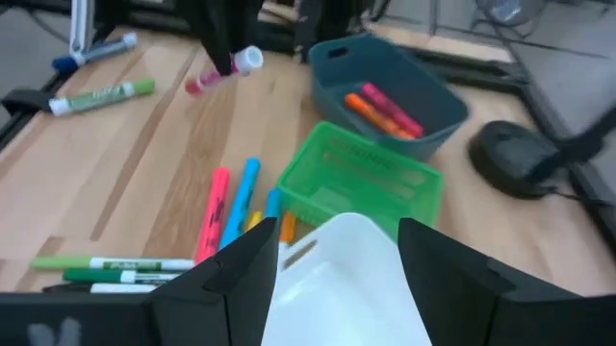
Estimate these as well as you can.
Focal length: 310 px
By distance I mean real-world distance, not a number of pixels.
[INFO] point (x=194, y=175)–point (x=314, y=308) distance: 0.19 m
[INFO] point (x=314, y=308) range from camera: 0.28 m
[INFO] point (x=289, y=132) camera range: 0.42 m
[INFO] distance camera to point (x=434, y=234): 0.09 m
[INFO] point (x=194, y=175) distance to camera: 0.35 m
[INFO] point (x=138, y=79) camera range: 0.44 m
[INFO] point (x=43, y=25) range from camera: 0.49 m
[INFO] measured distance point (x=289, y=132) to point (x=434, y=234): 0.34 m
